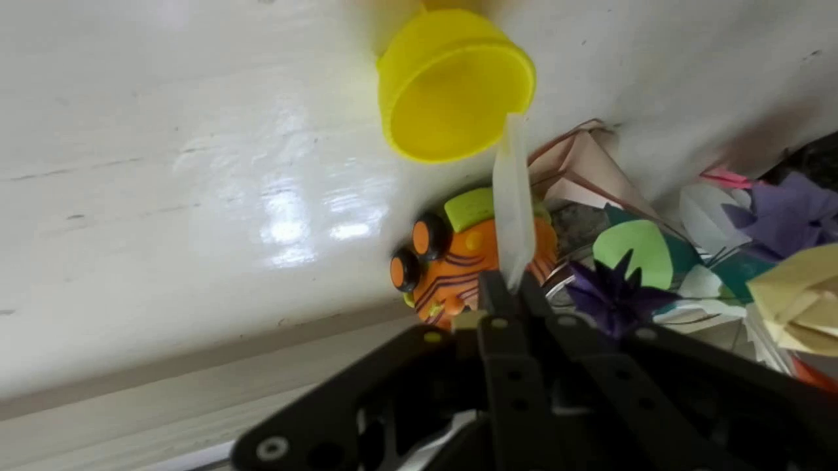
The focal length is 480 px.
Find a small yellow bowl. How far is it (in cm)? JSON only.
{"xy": [455, 70], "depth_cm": 17.6}
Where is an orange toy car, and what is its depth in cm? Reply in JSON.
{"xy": [435, 270], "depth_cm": 30.1}
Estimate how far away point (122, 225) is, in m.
0.224
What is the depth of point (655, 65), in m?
0.241
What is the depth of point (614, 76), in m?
0.238
